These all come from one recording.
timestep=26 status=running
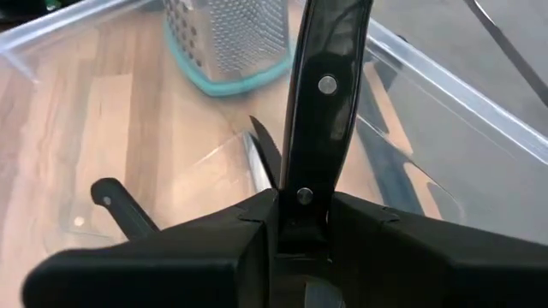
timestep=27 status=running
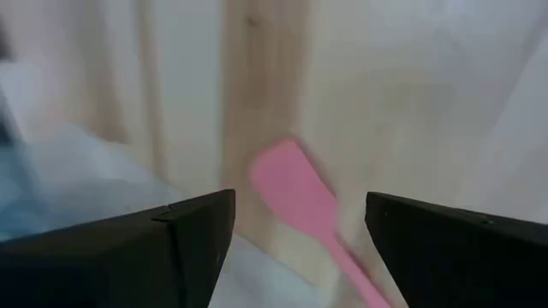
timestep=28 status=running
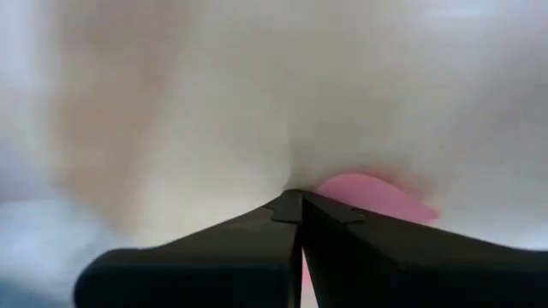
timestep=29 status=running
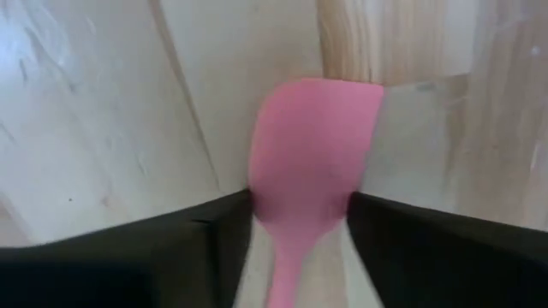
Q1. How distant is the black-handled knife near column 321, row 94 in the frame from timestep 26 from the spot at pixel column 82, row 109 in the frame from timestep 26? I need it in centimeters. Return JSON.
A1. {"estimate_cm": 30}

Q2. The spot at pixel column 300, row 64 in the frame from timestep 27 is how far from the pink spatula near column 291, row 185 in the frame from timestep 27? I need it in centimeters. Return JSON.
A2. {"estimate_cm": 7}

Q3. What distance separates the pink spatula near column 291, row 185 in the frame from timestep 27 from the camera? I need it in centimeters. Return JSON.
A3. {"estimate_cm": 16}

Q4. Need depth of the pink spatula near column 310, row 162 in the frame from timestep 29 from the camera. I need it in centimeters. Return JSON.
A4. {"estimate_cm": 8}

